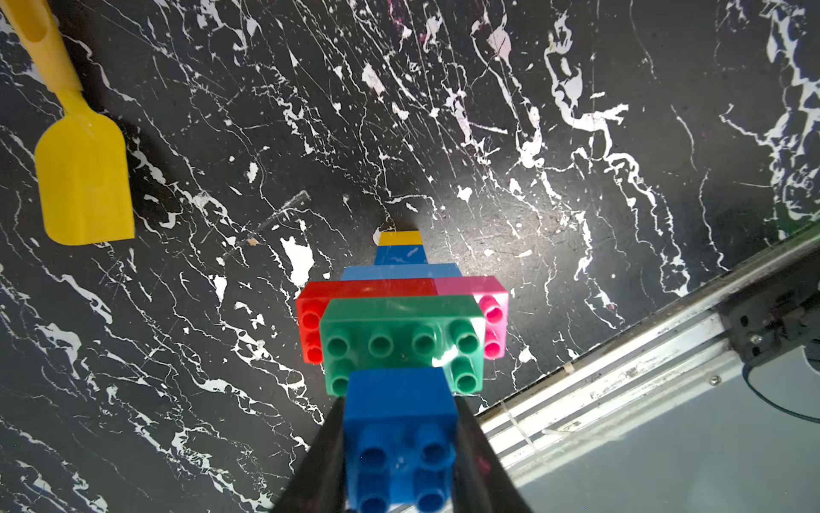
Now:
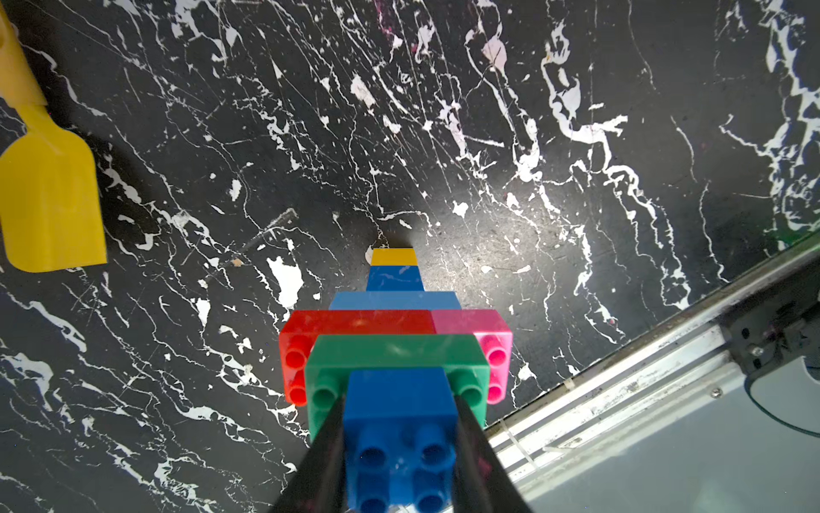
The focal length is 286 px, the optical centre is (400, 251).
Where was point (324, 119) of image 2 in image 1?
[337, 106]
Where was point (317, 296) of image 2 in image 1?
[326, 276]
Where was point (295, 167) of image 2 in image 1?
[308, 151]
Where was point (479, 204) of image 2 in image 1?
[483, 189]
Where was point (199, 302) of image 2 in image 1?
[216, 278]
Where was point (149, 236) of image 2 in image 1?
[172, 215]
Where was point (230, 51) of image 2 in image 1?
[250, 41]
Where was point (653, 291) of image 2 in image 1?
[653, 277]
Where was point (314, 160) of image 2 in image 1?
[327, 145]
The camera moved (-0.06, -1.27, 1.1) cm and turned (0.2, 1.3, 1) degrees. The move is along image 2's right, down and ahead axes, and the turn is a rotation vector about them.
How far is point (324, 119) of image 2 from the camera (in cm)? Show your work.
In image 1: (337, 106)
Lens distortion: small, but non-square pixels can throw off triangulation
Depth by eye ~ 19.7 cm
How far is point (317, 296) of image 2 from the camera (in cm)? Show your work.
In image 1: (326, 276)
Lens distortion: small
Corrected for the turn = (326, 276) rotated by (-0.2, -1.3, -1) degrees = (319, 279)
Disparity in y = 279 - 296 = -17 px
Pixels from centre = 279 - 251 = 28 px
Depth = (focal length * move down - pixels from centre * move ahead) / disparity = (286 * (-1.27) - 28 * 1.1) / (-17) = (-363.22 - 30.8) / (-17) = -394.02 / (-17) = 23.2 cm
